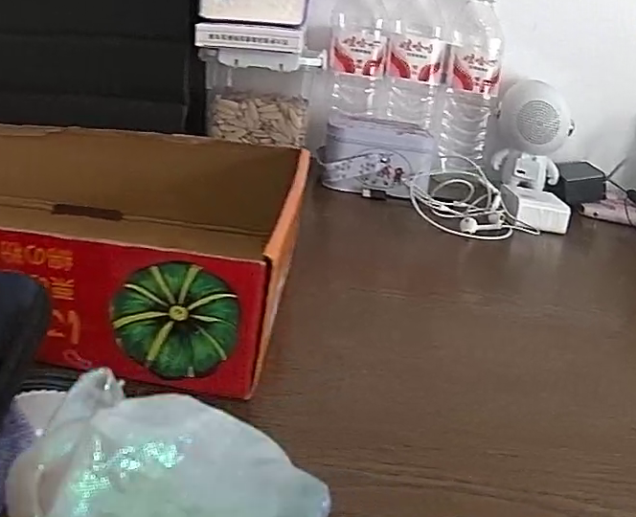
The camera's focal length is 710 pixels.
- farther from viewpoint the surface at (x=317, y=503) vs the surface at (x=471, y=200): The surface at (x=471, y=200)
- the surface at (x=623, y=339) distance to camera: 464 mm
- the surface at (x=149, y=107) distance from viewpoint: 686 mm
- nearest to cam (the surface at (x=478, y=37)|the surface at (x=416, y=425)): The surface at (x=416, y=425)
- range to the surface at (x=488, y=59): 725 mm
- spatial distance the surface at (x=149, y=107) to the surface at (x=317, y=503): 631 mm
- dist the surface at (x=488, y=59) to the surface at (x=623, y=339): 369 mm
